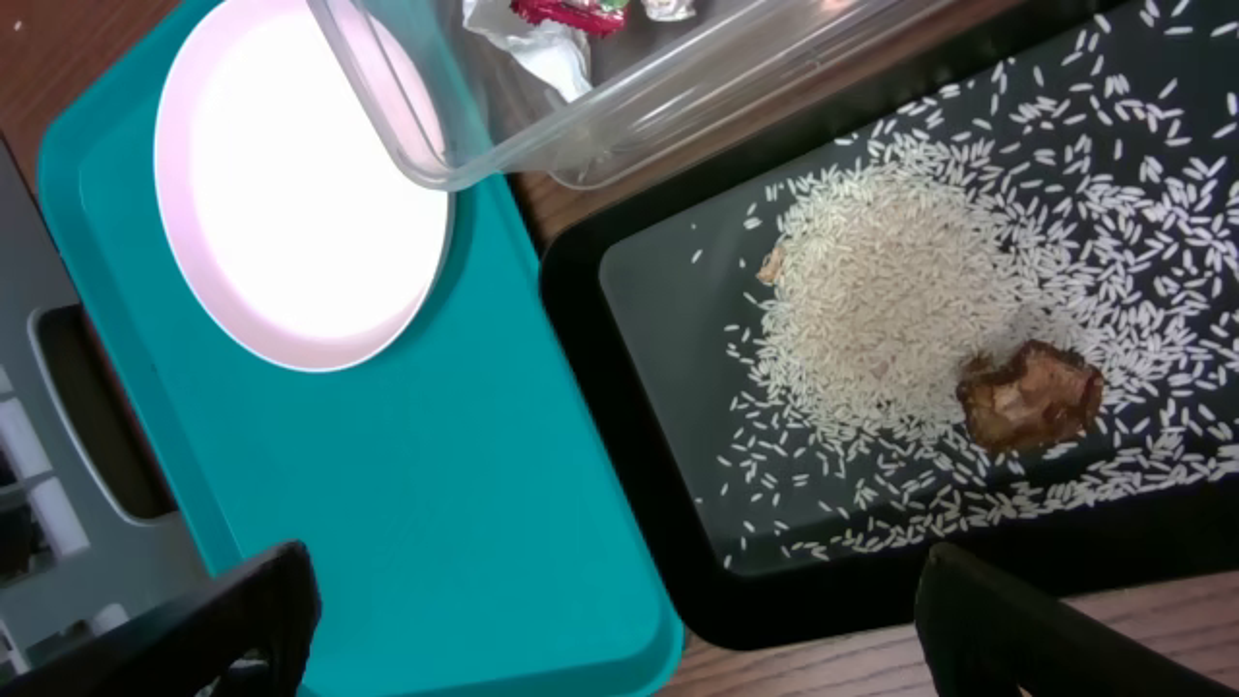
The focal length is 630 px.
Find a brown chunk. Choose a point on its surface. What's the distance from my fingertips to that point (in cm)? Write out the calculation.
Where the fingertips would meet: at (612, 576), depth ≈ 9.5 cm
Brown chunk: at (1030, 399), depth ≈ 21.9 cm
Forward = object depth - fingertip depth = 21.9 - 9.5 = 12.4 cm
Right of the fingertips ≈ 14.7 cm
Down from the fingertips ≈ -1.6 cm
Distance = √(forward² + right² + down²) = √(12.4² + 14.7² + (-1.6)²) = 19.3 cm
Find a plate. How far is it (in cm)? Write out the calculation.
Position in the image: (306, 235)
Opposite edges: (178, 56), (393, 340)
Apparent size = √((393 - 178)² + (340 - 56)²) = 356 px
Actual size ≈ 18.2 cm
Distance = focal length × actual size / apparent size = 630 × 18.2 / 356 = 32.2 cm
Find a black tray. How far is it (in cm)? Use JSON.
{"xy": [1147, 539], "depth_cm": 23.2}
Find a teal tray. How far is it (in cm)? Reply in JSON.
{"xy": [415, 461], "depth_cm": 34.5}
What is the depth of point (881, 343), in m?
0.250
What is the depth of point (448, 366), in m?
0.325
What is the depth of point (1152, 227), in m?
0.214
